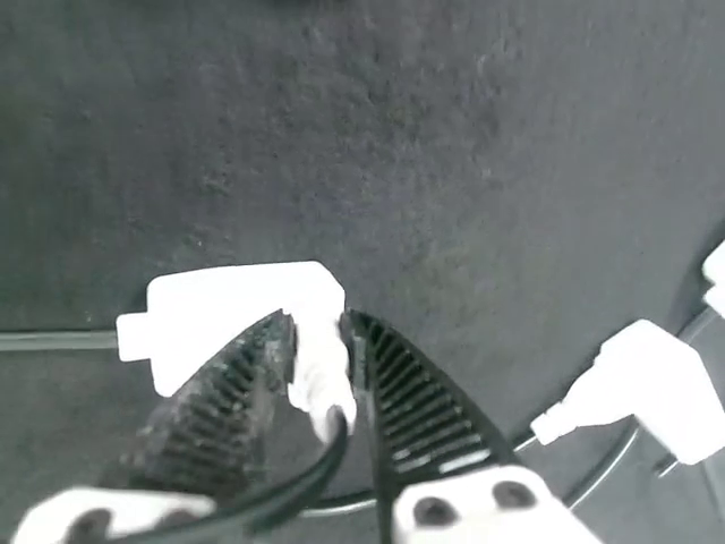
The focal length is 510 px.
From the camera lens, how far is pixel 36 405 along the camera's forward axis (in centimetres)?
12.8

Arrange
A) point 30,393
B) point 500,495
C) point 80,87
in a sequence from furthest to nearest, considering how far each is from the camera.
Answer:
point 30,393, point 80,87, point 500,495

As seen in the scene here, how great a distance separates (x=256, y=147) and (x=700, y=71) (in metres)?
0.113

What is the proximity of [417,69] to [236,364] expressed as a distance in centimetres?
7.5

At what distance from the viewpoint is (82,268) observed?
11.8cm

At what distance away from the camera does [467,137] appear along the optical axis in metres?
0.124

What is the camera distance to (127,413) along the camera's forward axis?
5.33 inches

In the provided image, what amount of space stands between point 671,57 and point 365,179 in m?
0.082

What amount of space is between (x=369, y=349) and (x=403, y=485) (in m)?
0.039

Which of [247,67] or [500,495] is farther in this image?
[247,67]

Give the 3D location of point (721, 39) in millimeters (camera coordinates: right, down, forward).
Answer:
(92, -57, 128)

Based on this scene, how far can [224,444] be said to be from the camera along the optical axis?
89mm

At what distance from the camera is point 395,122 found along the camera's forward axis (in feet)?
0.386

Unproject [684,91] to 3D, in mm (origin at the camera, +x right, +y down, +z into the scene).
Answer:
(84, -45, 132)

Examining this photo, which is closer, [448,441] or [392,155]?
[448,441]

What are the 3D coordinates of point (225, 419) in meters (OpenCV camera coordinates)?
(-0.024, 0.028, 0.094)

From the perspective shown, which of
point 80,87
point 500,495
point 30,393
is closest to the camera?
point 500,495

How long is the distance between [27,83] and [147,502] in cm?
8.3

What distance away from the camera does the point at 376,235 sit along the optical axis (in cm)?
12.9

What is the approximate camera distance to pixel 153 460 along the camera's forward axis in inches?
3.25

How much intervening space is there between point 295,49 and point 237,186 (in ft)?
0.107

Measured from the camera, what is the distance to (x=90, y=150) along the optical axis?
10.9 centimetres
